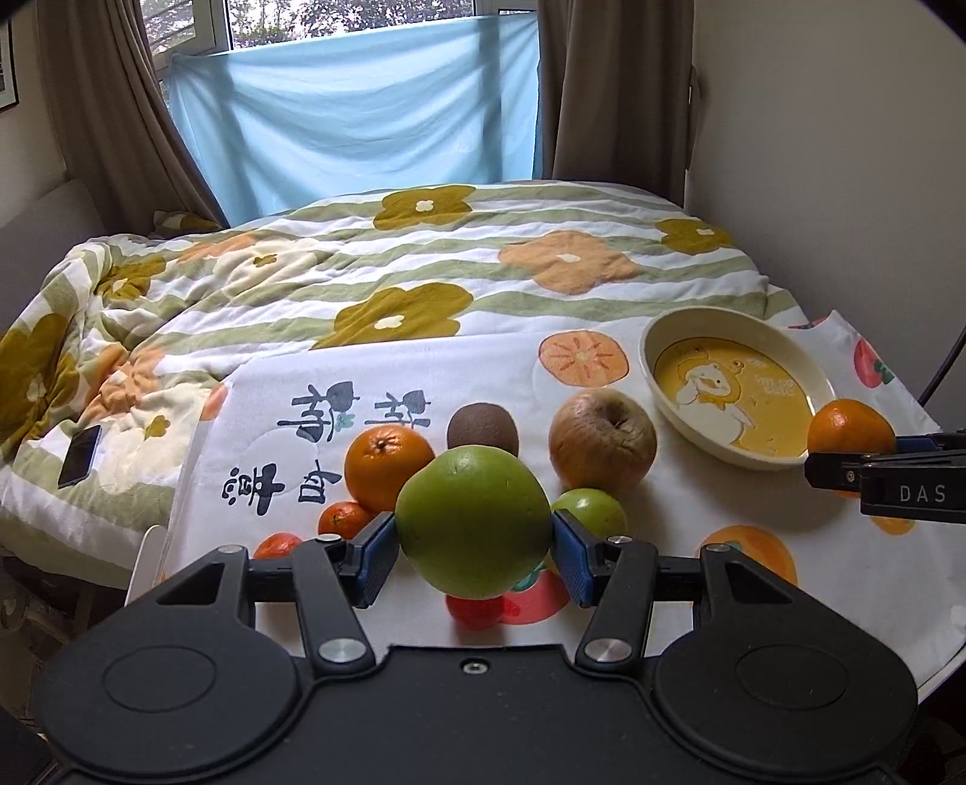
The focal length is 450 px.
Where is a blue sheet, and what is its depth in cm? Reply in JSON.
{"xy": [283, 126], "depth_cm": 120.3}
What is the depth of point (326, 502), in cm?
30.0
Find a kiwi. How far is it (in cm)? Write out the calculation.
Location: (477, 423)
Edges: (449, 422), (517, 431)
Size in the image = sqrt((517 - 449)^2 + (431 - 422)^2) = 69 px
Actual size: about 4.6 cm
Distance from the camera = focal length * actual size / size in the image = 450 * 4.6 / 69 = 30.0 cm
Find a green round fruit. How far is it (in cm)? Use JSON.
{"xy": [474, 527], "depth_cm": 12.5}
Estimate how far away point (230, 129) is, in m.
1.158
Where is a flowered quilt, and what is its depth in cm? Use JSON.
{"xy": [132, 331], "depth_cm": 79.1}
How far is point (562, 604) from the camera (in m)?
0.245
